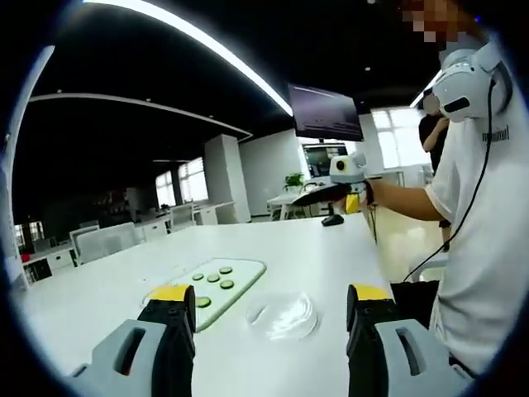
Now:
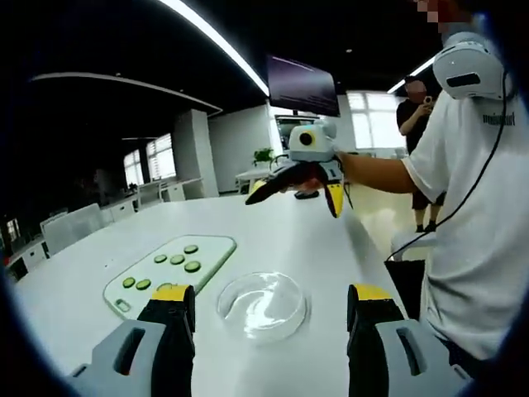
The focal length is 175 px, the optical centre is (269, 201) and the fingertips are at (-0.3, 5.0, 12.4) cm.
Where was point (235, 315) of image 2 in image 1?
[260, 325]
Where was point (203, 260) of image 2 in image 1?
[236, 280]
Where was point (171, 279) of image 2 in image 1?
[207, 294]
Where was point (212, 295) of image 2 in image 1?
[242, 309]
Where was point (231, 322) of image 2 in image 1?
[256, 331]
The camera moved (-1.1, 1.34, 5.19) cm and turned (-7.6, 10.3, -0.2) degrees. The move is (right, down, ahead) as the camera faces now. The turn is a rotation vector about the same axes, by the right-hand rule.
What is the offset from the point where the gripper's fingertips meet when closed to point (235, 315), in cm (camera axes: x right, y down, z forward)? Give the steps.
Match in image 1: (260, 325)
Lens distortion: too large to triangulate
Depth by eye ≈ 17.4 cm
Right of the camera ≈ -4.1 cm
Down from the camera ≈ 13.6 cm
From the fingertips = (right, down, depth) - fingertips = (-4.1, 13.6, 17.4) - (-0.3, 5.0, 12.4) = (-3.8, 8.6, 5.0) cm
Between the fingers? no
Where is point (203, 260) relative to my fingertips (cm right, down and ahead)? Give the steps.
Match in image 1: (236, 280)
Lens distortion: small
Without the rotation = (236, 280) rotated by (7.6, -10.3, 0.2) degrees = (204, 256)
Disparity in y = 256 - 260 = -4 px, too small to triangulate
Depth by eye ≈ 29.7 cm
Right of the camera ≈ -12.3 cm
Down from the camera ≈ 11.0 cm
From the fingertips = (right, down, depth) - fingertips = (-12.3, 11.0, 29.7) - (-0.3, 5.0, 12.4) = (-12.0, 6.0, 17.3) cm
Between the fingers? no
